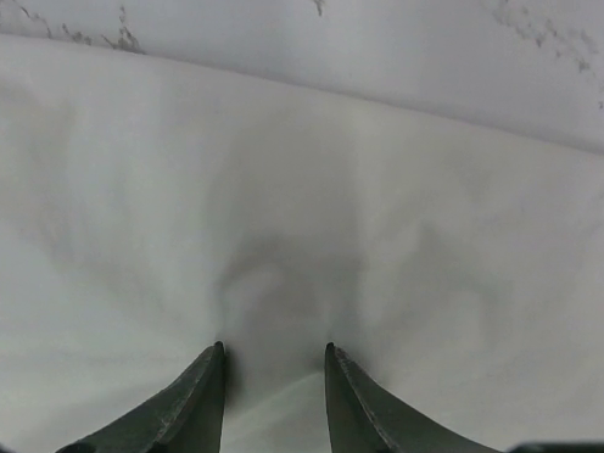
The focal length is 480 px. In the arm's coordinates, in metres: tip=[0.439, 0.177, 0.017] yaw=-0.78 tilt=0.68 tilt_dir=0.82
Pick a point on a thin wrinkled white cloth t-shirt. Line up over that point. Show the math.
Thin wrinkled white cloth t-shirt: at (108, 212)
Spot straight below the gripper: (275, 356)
Gap right in the image ≈ -0.048 m
Gap up in the image ≈ 0.046 m
Image right, in the arm's axes = (cos(yaw), sin(yaw)) = (cos(-0.78), sin(-0.78)) = (0.711, -0.703)
Image up, in the arm's axes = (-sin(yaw), cos(yaw)) = (0.703, 0.711)
Move = gap right × image right + gap up × image up = -0.048 × (0.711, -0.703) + 0.046 × (0.703, 0.711) = (-0.002, 0.066) m
New position = tip + move = (0.439, 0.177) + (-0.002, 0.066) = (0.437, 0.243) m
Length of the move = √((-0.002)² + 0.066²) = 0.066 m
Already lined up (within 0.02 m)? 0.066 ≥ 0.02, so no
